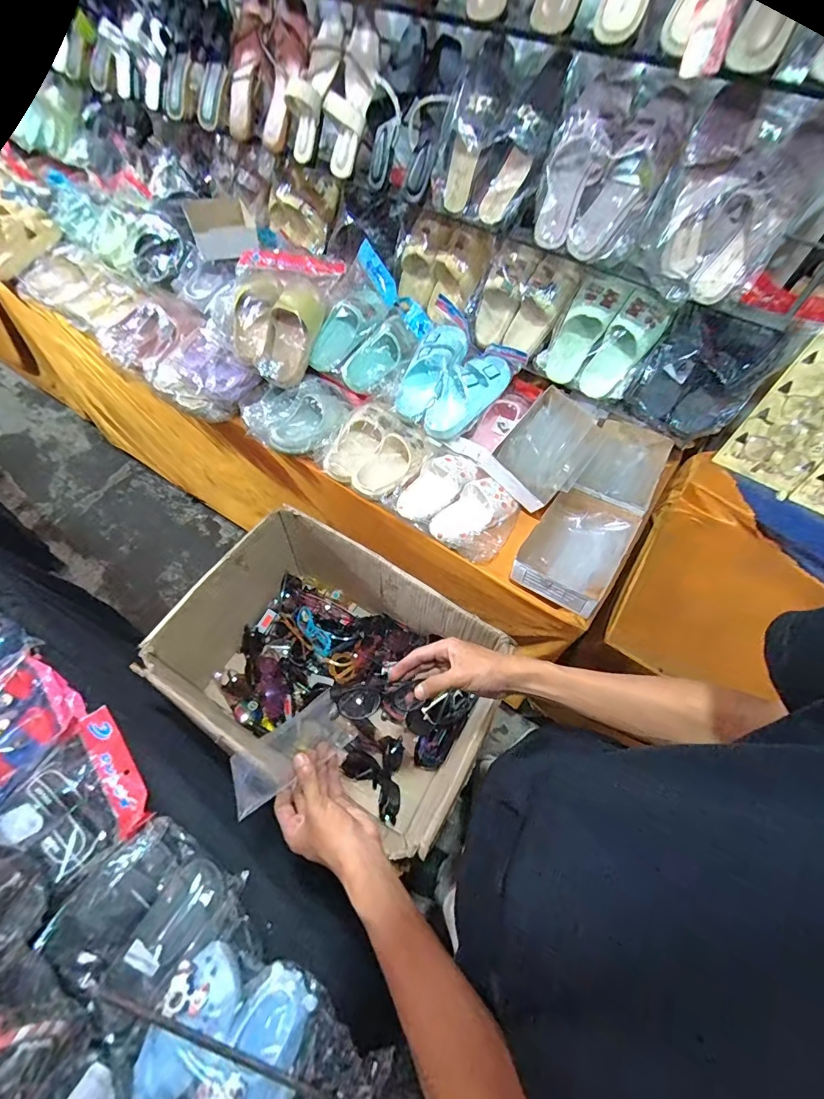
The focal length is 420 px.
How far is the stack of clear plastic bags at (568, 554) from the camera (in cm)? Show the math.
Edge pixels: (598, 497), (546, 600)
Actual span ≈ 22.4 cm
Span in pixels = sqrt((598 - 546)^2 + (600 - 497)^2) = 115 px
Distance = focal length * actual span / span in pixels = 420 * 22.4 / 115 = 81.8 cm
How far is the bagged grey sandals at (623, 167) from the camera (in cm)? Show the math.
Edge pixels: (654, 69), (559, 250)
Actual span ≈ 34.2 cm
Span in pixels = sqrt((654 - 559)^2 + (250 - 69)^2) = 204 px
Distance = focal length * actual span / span in pixels = 420 * 34.2 / 204 = 70.4 cm
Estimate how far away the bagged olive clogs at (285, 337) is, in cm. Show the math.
Edge pixels: (269, 271), (269, 383)
Actual span ≈ 25.6 cm
Span in pixels = 383 - 271 = 112 px
Distance = focal length * actual span / span in pixels = 420 * 25.6 / 112 = 96.0 cm
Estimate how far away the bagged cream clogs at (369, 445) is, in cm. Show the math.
Edge pixels: (340, 429), (413, 478)
Actual span ≈ 19.5 cm
Span in pixels = sqrt((413 - 340)^2 + (478 - 429)^2) = 88 px
Distance = focal length * actual span / span in pixels = 420 * 19.5 / 88 = 93.1 cm
